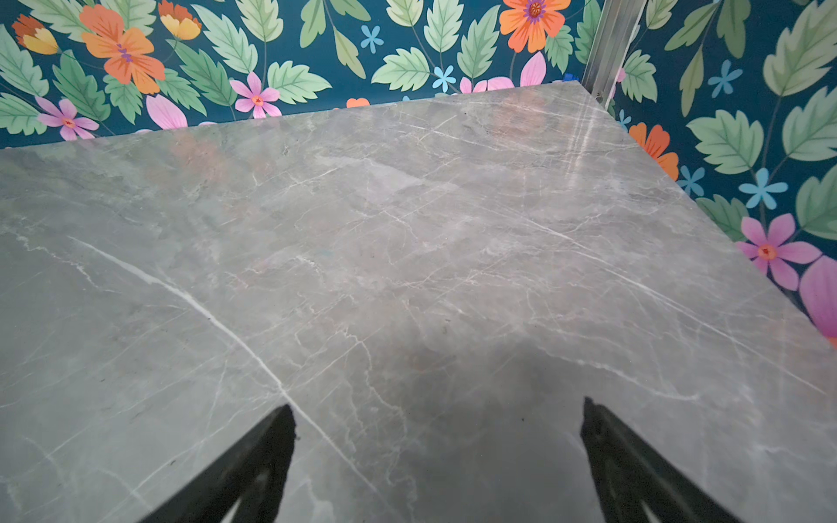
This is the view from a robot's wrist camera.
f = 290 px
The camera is 17.4cm above the tabletop.
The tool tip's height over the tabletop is 7.0cm.
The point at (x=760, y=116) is 3.9cm above the tabletop.
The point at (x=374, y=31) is 6.5cm above the tabletop.
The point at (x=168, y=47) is 7.0cm above the tabletop.
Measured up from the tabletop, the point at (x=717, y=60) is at 5.7cm.
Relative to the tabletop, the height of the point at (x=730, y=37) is 7.5cm.
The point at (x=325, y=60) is 4.2cm above the tabletop.
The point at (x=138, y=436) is 0.0cm above the tabletop.
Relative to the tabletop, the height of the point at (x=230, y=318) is 0.0cm.
